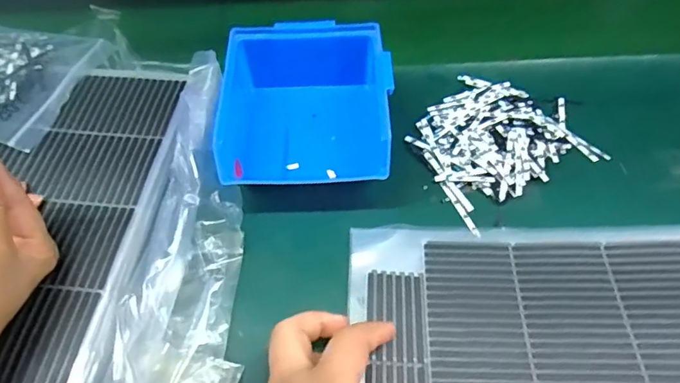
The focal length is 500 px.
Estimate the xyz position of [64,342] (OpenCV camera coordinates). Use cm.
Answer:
(-16.7, 9.1, 30.2)

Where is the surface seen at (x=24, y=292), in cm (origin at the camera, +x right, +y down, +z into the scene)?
(-18.3, 5.8, 28.8)

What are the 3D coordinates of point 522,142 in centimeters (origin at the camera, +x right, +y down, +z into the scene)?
(14.6, -3.9, 40.0)

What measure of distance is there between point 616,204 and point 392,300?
19.1cm

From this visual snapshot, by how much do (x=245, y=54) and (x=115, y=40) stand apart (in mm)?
133

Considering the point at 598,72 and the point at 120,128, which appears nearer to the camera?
the point at 120,128

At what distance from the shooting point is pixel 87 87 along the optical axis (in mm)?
413

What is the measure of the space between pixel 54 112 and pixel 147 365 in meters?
0.22

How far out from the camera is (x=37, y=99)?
1.330 feet

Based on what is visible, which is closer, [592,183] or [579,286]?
[579,286]

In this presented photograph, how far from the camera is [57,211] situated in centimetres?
35.1

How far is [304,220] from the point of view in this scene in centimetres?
37.9

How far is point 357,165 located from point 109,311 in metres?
0.21

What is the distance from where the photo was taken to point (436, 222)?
0.38 meters

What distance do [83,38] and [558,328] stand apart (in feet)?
1.49

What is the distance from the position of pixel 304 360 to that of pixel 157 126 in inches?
8.88

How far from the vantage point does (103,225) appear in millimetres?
345

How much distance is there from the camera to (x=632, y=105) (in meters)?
0.43

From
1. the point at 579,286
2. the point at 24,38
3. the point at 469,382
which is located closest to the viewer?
the point at 469,382

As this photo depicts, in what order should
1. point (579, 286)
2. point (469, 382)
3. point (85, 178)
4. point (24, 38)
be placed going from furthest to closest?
point (24, 38) → point (85, 178) → point (579, 286) → point (469, 382)

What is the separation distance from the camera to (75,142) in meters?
0.39

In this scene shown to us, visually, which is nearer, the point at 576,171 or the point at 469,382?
the point at 469,382

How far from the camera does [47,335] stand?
303 millimetres
